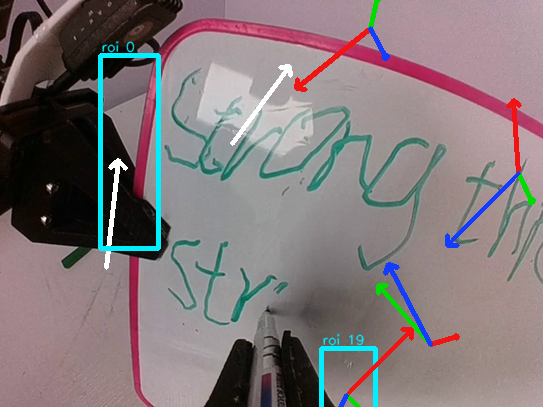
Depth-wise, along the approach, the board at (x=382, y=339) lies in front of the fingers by 0.9 inches.
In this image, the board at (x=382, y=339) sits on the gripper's right.
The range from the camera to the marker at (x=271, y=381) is 2.6 inches.
